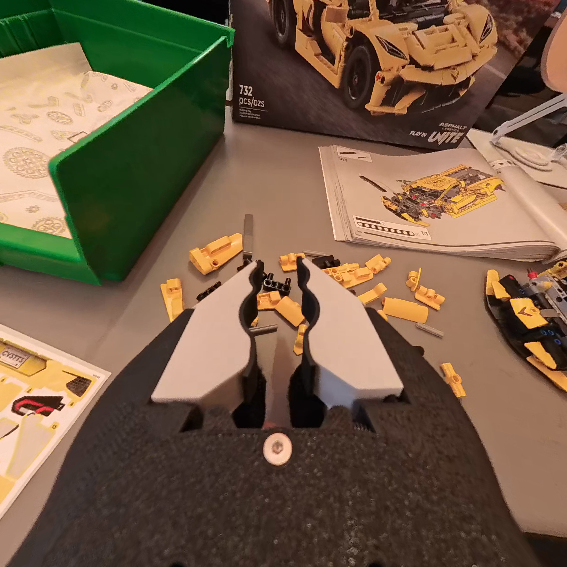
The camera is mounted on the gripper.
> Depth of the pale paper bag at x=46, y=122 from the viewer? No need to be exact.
about 22 centimetres
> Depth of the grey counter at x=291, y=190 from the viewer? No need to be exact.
about 29 centimetres
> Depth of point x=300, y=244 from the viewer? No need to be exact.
about 24 centimetres
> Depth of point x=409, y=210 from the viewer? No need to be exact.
about 30 centimetres
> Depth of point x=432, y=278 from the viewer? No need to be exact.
about 24 centimetres
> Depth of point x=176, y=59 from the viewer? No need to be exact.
about 28 centimetres
